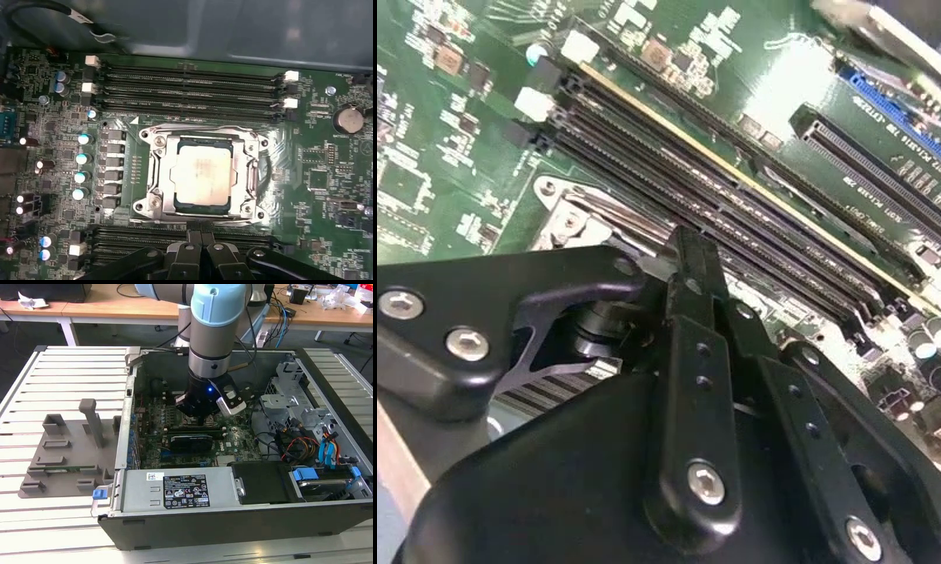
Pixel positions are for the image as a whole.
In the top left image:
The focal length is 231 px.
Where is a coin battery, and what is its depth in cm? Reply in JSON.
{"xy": [348, 118], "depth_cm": 18.2}
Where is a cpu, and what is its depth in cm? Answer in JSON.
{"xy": [201, 175], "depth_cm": 17.5}
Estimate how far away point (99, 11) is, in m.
0.141
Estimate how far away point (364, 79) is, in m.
0.188
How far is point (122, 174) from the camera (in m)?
0.181
